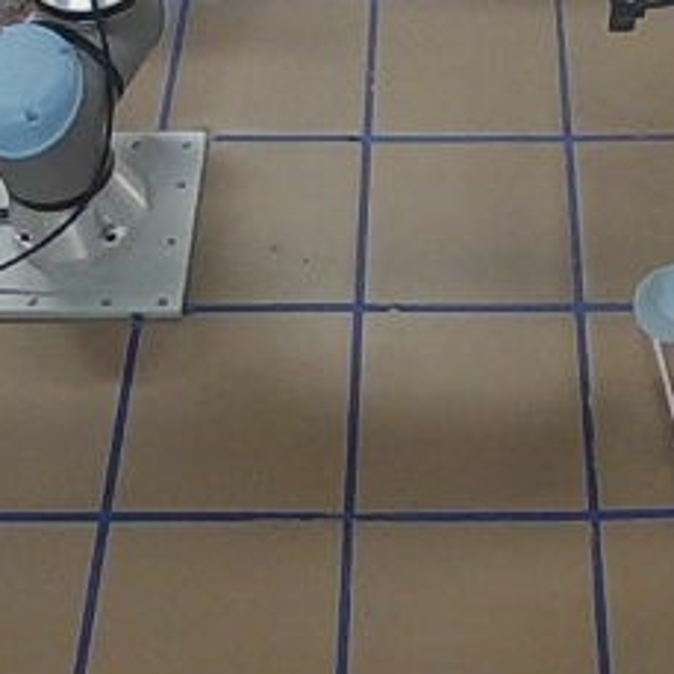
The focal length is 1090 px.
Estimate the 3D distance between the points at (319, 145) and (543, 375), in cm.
40.3
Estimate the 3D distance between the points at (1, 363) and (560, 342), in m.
0.592
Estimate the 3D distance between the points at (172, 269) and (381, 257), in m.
0.230
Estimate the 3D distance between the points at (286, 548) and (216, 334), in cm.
25.9
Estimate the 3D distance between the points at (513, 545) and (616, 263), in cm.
34.9
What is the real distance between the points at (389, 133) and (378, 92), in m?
0.068
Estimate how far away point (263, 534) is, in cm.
105.4
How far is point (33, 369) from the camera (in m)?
1.146
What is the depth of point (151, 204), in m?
1.211
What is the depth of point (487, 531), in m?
1.055
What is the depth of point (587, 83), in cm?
134.0
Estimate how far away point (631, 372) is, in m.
1.140
